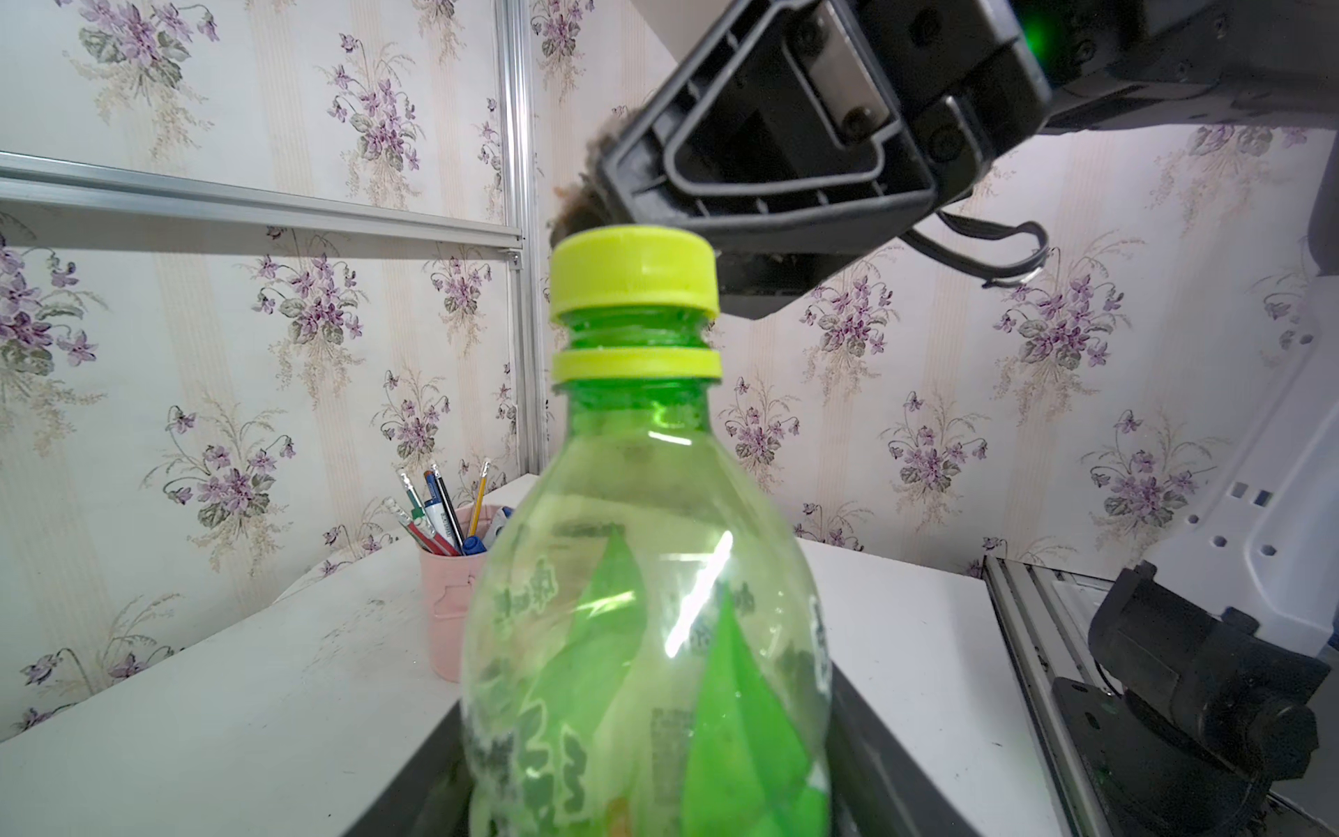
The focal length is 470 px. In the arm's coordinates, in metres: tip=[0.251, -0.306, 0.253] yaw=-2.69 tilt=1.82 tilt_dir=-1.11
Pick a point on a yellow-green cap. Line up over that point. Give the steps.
Yellow-green cap: at (632, 273)
Going straight down, the gripper lands at: (662, 678)
Offset right in the image ≈ -0.007 m
Offset up in the image ≈ -0.007 m, after correcting for the viewing angle (in raw pixels, the point is above the landing spot)
Image right, in the arm's axes = (cos(yaw), sin(yaw)) = (cos(-2.69), sin(-2.69)) = (-0.900, -0.436)
Image up, in the arm's axes = (-sin(yaw), cos(yaw)) = (0.436, -0.900)
Move = offset right × image right + offset up × image up = -0.007 × (-0.900, -0.436) + (-0.007) × (0.436, -0.900) = (0.003, 0.009) m
New position = tip + move = (0.251, -0.306) + (0.003, 0.009) = (0.254, -0.297) m
Distance to move = √(0.003² + 0.009²) = 0.009 m
Lined up to begin with (within 0.02 m)? 0.009 < 0.02, so yes
